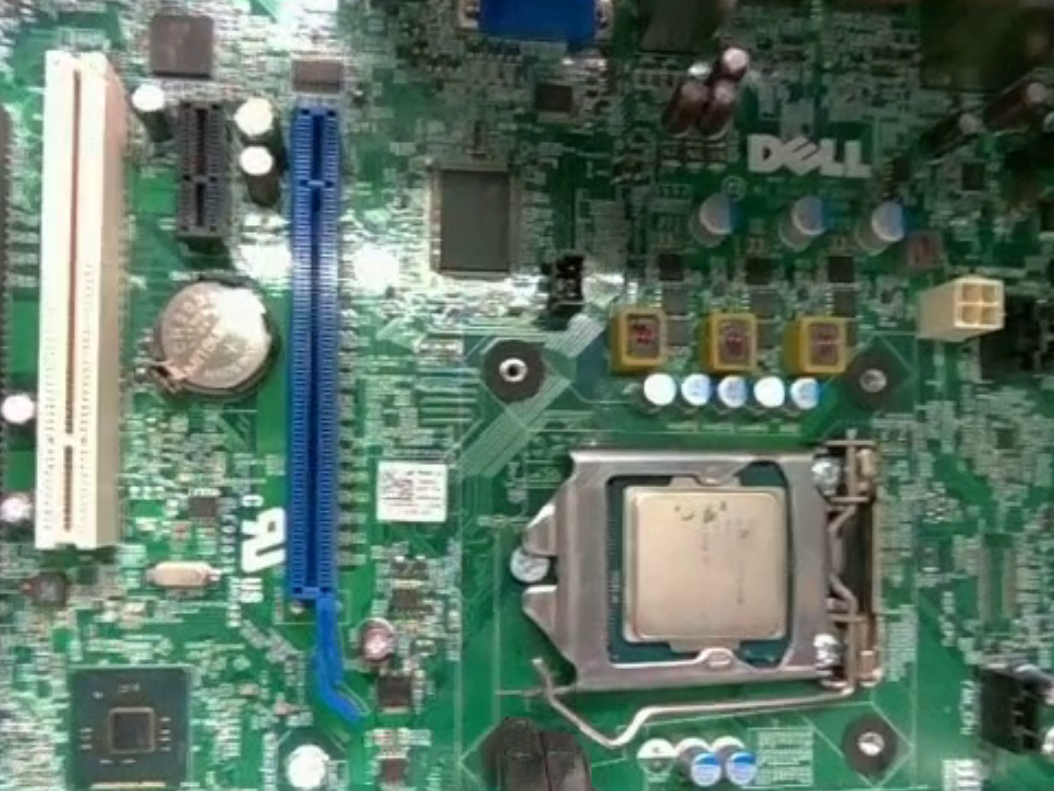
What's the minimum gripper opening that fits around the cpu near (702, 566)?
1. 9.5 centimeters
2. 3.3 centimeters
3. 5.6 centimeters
2

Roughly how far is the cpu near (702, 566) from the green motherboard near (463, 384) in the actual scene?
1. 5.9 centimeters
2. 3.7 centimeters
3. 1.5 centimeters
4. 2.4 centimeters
1

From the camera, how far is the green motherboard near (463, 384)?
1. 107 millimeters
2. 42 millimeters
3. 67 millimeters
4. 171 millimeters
4

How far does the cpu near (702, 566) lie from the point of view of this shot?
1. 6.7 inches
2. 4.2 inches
1

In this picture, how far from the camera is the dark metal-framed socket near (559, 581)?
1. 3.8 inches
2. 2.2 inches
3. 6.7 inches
3

